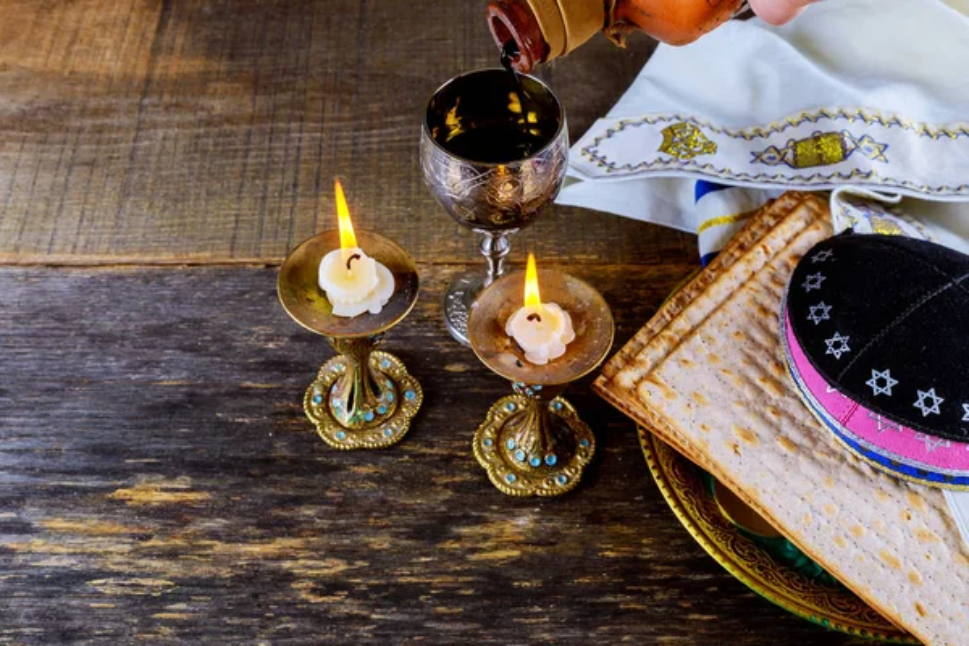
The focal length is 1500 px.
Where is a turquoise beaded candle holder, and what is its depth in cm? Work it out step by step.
Position in the image: (536, 402)
Edges: (530, 494), (545, 270)
Span in pixels = √((545 − 530)² + (494 − 270)²) = 225 px
Physical span ≈ 10.9 cm
Distance from the camera = focal length × physical span / span in pixels = 1500 × 10.9 / 225 = 72.7 cm
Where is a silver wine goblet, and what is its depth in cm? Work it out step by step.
Position in the image: (491, 165)
Edges: (465, 343), (504, 71)
Span in pixels = √((504 − 465)² + (343 − 71)²) = 275 px
Physical span ≈ 13.1 cm
Distance from the camera = focal length × physical span / span in pixels = 1500 × 13.1 / 275 = 71.5 cm
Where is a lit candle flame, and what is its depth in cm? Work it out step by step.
Position in the image: (344, 220)
Edges: (338, 180), (344, 259)
Span in pixels = √((344 − 338)² + (259 − 180)²) = 79 px
Physical span ≈ 3.6 cm
Distance from the camera = focal length × physical span / span in pixels = 1500 × 3.6 / 79 = 68.4 cm
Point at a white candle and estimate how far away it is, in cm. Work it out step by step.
Position in the image: (352, 272)
Edges: (336, 181), (362, 312)
Span in pixels = √((362 − 336)² + (312 − 181)²) = 134 px
Physical span ≈ 6.0 cm
Distance from the camera = focal length × physical span / span in pixels = 1500 × 6.0 / 134 = 67.2 cm
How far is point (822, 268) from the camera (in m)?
0.69
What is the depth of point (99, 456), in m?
0.73
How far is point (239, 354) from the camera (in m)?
0.77
